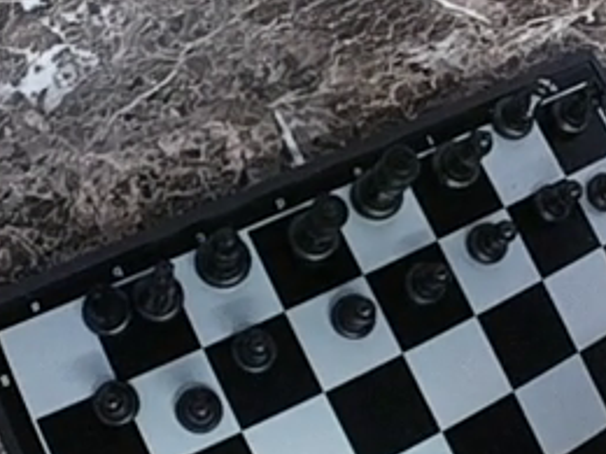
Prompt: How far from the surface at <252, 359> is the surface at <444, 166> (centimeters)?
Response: They're about 10.0 centimeters apart.

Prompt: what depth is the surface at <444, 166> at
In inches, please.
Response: Close to 11.6 inches.

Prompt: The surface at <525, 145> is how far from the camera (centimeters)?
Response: About 31.2 centimeters.

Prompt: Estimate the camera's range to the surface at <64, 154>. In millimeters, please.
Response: About 300 millimeters from the camera.

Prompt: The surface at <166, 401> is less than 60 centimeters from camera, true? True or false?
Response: True.

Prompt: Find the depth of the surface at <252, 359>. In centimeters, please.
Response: The depth is 26.9 centimeters.

